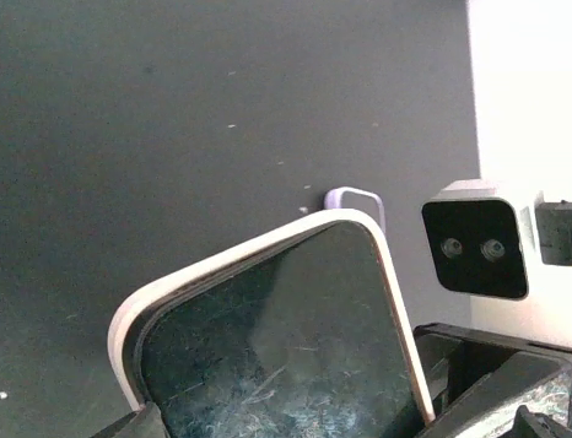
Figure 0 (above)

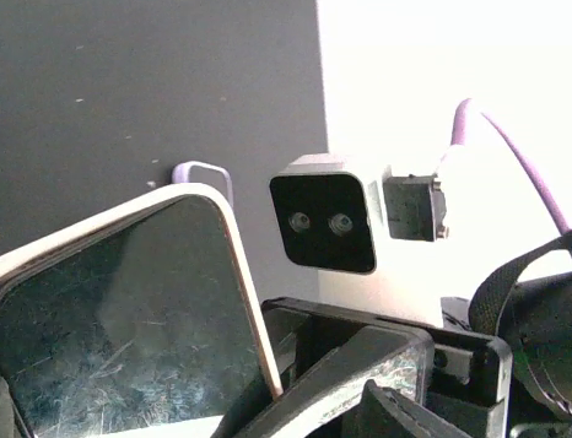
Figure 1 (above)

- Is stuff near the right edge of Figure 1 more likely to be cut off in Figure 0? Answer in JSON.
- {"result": "yes"}
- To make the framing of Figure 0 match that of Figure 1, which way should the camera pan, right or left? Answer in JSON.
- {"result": "right"}
